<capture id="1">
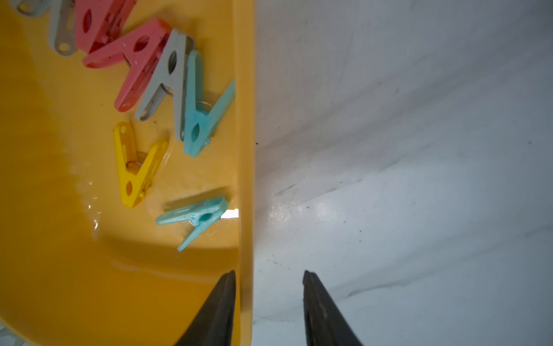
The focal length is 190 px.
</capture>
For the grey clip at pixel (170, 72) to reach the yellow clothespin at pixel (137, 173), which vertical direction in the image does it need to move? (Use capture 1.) Down.
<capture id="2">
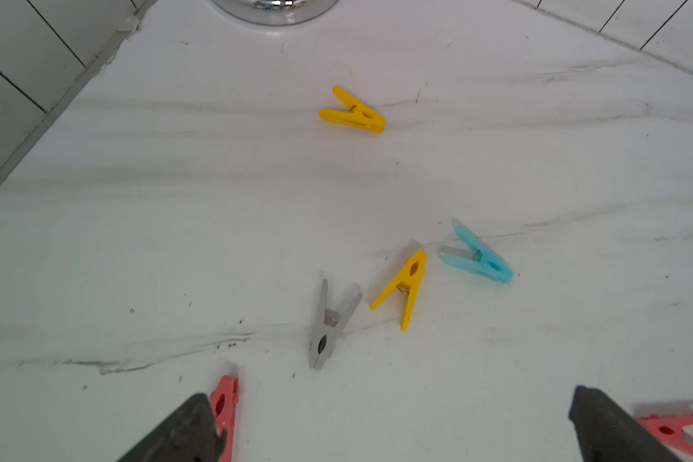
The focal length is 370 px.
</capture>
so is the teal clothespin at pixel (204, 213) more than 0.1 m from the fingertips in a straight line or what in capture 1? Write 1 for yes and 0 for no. 0
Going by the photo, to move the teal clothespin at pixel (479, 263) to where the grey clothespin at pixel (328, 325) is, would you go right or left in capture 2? Left.
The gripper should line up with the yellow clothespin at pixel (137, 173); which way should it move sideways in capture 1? Left.
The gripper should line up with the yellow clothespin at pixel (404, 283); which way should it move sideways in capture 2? Right.
